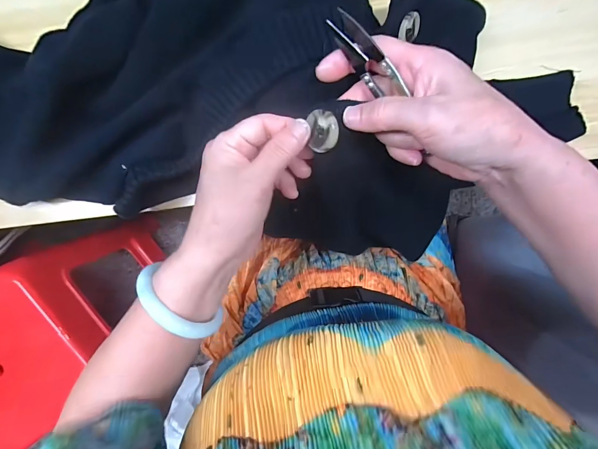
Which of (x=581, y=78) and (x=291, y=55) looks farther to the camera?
(x=581, y=78)

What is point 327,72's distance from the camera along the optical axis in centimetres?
22.0

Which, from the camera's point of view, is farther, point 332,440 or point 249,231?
point 249,231

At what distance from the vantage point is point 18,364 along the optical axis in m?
0.628

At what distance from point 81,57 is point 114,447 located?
0.308 m

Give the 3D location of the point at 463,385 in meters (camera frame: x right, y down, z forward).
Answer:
(0.092, 0.090, 0.190)

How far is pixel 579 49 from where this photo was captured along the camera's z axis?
1.118 feet

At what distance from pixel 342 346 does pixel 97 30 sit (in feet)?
1.085

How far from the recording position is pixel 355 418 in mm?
187

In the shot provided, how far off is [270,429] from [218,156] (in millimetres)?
164

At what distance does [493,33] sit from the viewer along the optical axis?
34.2 centimetres

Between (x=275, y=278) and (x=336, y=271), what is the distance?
7.3cm

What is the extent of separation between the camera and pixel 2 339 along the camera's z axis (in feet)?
2.024

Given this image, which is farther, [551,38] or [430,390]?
[551,38]

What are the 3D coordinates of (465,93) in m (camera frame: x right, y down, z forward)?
(0.092, -0.072, 0.188)

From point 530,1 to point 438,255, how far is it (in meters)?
0.307

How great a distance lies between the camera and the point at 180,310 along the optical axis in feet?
0.756

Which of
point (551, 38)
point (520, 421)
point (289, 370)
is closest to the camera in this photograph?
point (520, 421)

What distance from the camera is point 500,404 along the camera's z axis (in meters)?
0.175

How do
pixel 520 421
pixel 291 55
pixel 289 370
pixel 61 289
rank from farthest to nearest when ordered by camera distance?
1. pixel 61 289
2. pixel 291 55
3. pixel 289 370
4. pixel 520 421

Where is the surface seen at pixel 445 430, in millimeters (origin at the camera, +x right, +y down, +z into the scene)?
(77, 108, 177)

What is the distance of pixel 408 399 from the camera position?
0.624 ft

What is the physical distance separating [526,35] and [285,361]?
0.386 metres
